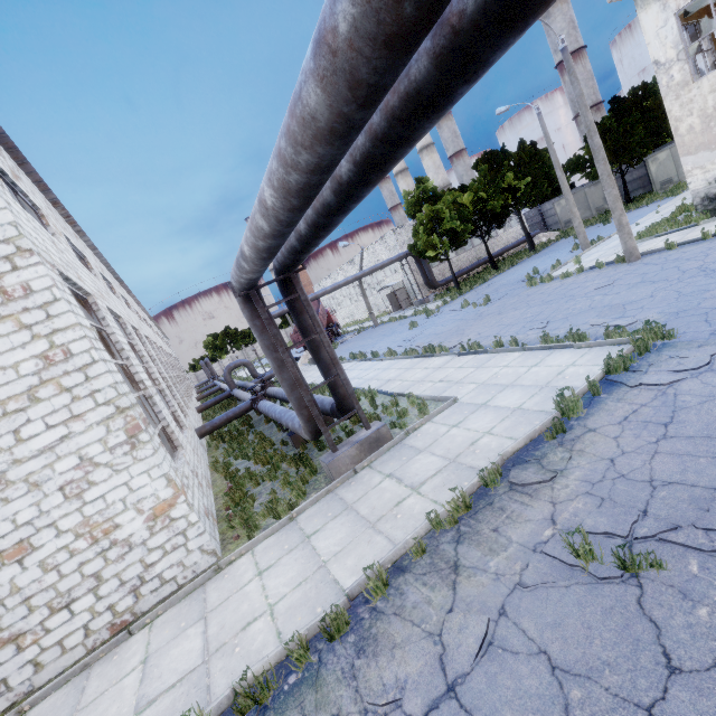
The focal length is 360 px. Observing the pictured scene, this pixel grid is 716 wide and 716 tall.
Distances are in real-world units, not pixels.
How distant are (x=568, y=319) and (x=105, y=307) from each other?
14928 mm

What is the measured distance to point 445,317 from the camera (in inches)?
894

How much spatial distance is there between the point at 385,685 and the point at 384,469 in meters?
4.40

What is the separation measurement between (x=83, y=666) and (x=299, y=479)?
4.80 metres

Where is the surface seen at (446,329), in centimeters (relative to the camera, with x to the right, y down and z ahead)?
(472, -151, 1900)

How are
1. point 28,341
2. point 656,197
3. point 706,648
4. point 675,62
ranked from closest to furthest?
point 706,648 → point 28,341 → point 675,62 → point 656,197

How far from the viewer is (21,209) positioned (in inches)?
291

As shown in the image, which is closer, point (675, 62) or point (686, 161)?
point (675, 62)

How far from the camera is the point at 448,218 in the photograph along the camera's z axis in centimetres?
2878

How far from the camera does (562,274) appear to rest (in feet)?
57.7

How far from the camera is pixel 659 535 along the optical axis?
3822mm

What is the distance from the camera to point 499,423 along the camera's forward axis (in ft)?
24.8

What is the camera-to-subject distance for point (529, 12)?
7.45 feet

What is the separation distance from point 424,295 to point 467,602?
113 feet

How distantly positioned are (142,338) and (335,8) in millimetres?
19738

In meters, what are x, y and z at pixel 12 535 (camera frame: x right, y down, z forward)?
(-5.98, 3.07, 6.20)

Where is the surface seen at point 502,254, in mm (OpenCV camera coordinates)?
(15745, -11246, 38906)

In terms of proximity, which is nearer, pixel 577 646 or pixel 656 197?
pixel 577 646

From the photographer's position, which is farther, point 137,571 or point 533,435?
point 137,571

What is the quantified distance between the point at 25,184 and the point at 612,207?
19702mm

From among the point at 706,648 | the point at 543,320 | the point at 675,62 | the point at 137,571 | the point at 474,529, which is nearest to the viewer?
the point at 706,648

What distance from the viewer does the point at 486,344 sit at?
13.3m

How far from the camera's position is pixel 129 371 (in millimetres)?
10320
